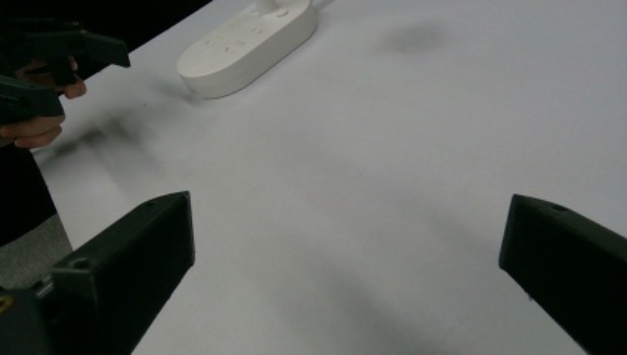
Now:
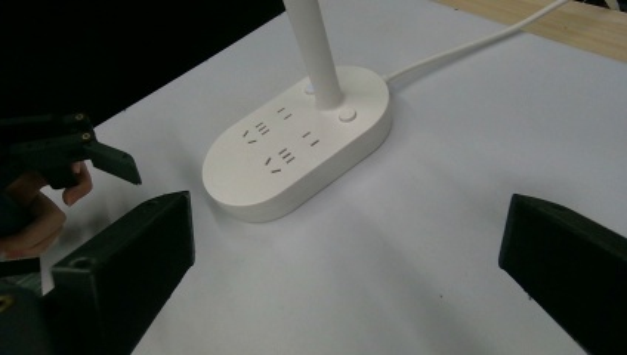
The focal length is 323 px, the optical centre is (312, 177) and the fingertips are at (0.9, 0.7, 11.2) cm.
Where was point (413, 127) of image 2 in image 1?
[333, 23]
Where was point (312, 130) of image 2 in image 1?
[257, 27]
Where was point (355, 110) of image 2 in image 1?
[287, 9]
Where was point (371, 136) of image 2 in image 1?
[301, 25]
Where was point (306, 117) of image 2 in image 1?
[252, 22]
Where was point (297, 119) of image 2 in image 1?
[246, 25]
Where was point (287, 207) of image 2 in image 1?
[241, 80]
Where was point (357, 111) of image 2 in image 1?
[288, 10]
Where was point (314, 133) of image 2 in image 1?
[258, 28]
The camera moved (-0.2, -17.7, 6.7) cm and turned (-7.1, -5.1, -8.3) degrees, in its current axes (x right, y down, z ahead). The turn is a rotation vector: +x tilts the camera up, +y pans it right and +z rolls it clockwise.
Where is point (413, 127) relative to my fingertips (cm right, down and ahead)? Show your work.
Same point in image 1: (333, 23)
Lens distortion: small
With the camera's turn undone = (333, 23) rotated by (7.1, 5.1, 8.3) degrees = (392, -25)
Parallax in y = -25 − 127 = -152 px
Pixels from centre = -25 − 177 = -202 px
Depth = (focal length × move down − pixels from centre × move ahead) ÷ parallax = (323 × (-17.7) − (-202) × 6.7) ÷ (-152) = (-5717.1 − (-1353.4)) ÷ (-152) = -4363.7 ÷ (-152) = 28.7 cm
Right of the camera = (x − centre x) × depth ÷ focal length = (413 − 312) × 28.7 ÷ 323 = 9.0 cm
Down from the camera = (y − centre y) × depth ÷ focal length = (127 − 177) × 28.7 ÷ 323 = -4.4 cm
Offset = (right, down, depth) − fingertips = (9.0, -4.4, 28.7) − (0.9, 0.7, 11.2) = (8.1, -5.1, 17.5) cm
Between the fingers? no
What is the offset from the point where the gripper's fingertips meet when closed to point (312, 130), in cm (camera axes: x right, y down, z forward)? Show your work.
Same point in image 1: (257, 27)
Lens distortion: small
With the camera's turn undone = (257, 27) rotated by (7.1, 5.1, 8.3) degrees = (310, -28)
Parallax in y = -28 − 130 = -158 px
Pixels from centre = -28 − 177 = -205 px
Depth = (focal length × move down − pixels from centre × move ahead) ÷ parallax = (323 × (-17.7) − (-205) × 6.7) ÷ (-158) = (-5717.1 − (-1373.5)) ÷ (-158) = -4343.6 ÷ (-158) = 27.5 cm
Right of the camera = (x − centre x) × depth ÷ focal length = (312 − 312) × 27.5 ÷ 323 = 0.0 cm
Down from the camera = (y − centre y) × depth ÷ focal length = (130 − 177) × 27.5 ÷ 323 = -4.0 cm
Offset = (right, down, depth) − fingertips = (0.0, -4.0, 27.5) − (0.9, 0.7, 11.2) = (-0.9, -4.7, 16.3) cm
Between the fingers? no
